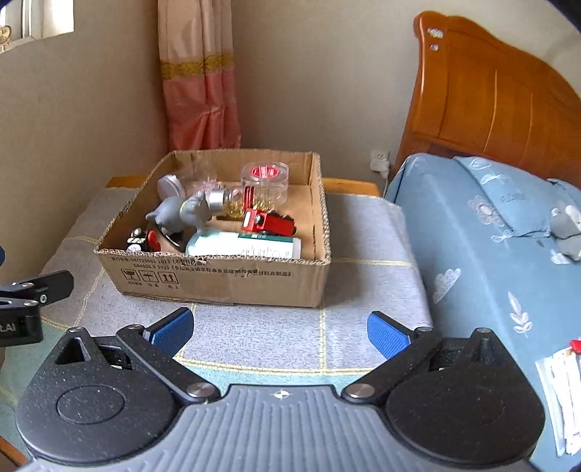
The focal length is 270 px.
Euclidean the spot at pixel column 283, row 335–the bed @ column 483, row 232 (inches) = 26
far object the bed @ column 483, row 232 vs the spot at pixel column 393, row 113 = spot at pixel column 393, row 113
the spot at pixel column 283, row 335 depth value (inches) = 11
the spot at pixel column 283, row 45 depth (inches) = 33
